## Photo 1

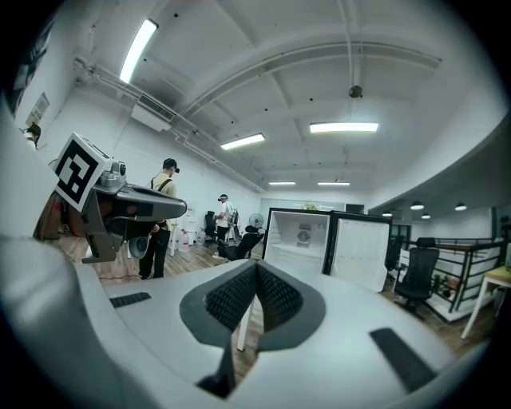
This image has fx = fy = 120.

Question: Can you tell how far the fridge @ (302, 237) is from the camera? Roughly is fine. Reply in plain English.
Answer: The image puts the fridge @ (302, 237) at a depth of 0.8 metres.

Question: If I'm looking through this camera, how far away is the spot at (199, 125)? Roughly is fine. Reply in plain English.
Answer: Seen from the camera, the spot at (199, 125) lies at a depth of 3.0 metres.

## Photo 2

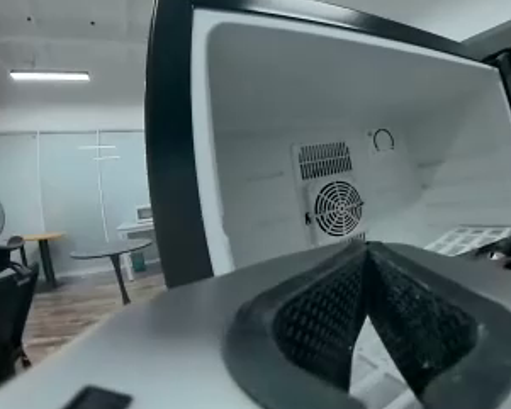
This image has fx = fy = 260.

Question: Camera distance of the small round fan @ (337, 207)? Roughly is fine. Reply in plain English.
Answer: The small round fan @ (337, 207) lies at roughly 0.4 metres from the camera.

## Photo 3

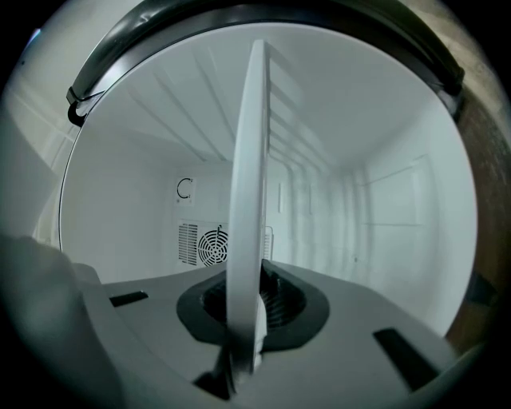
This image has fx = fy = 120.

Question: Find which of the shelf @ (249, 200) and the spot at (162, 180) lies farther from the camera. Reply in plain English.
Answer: Measured from the camera, the farther of the shelf @ (249, 200) and the spot at (162, 180) is the spot at (162, 180).

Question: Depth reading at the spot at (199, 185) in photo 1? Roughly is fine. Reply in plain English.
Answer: The z-distance from the camera to the spot at (199, 185) in photo 1 is 3.8 metres.

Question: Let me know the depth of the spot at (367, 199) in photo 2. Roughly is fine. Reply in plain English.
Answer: The distance from the camera to the spot at (367, 199) in photo 2 is 0.4 metres.

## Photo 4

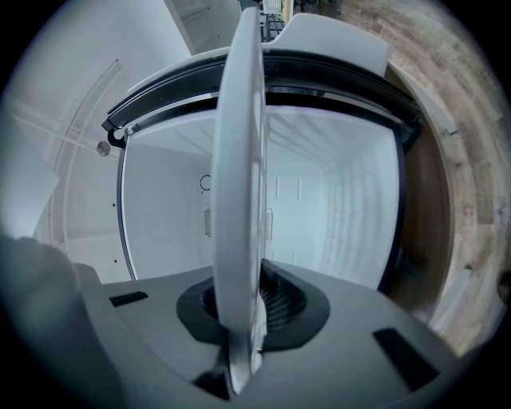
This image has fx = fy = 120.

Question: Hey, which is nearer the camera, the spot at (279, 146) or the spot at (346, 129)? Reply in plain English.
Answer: Between the spot at (346, 129) and the spot at (279, 146), the nearer to the camera turns out to be the spot at (346, 129).

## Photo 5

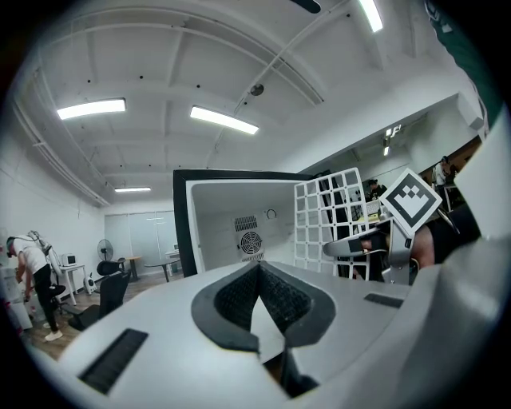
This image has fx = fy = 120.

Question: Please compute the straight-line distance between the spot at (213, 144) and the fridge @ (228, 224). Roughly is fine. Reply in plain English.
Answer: In the real scene, the spot at (213, 144) and the fridge @ (228, 224) are separated by 3.6 metres, point to point.

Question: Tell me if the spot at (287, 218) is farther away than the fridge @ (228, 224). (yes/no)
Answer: yes

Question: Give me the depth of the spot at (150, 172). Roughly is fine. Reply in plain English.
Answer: The camera's distance to the spot at (150, 172) comes out to 3.5 metres.

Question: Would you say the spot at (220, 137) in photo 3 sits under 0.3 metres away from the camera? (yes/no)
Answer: yes

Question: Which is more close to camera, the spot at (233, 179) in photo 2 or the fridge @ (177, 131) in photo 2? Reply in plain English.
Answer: For the spot at (233, 179) in photo 2 versus the fridge @ (177, 131) in photo 2, closer to the camera is the fridge @ (177, 131) in photo 2.

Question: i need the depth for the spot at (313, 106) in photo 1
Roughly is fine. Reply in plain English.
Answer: The distance from the camera to the spot at (313, 106) in photo 1 is 2.1 metres.

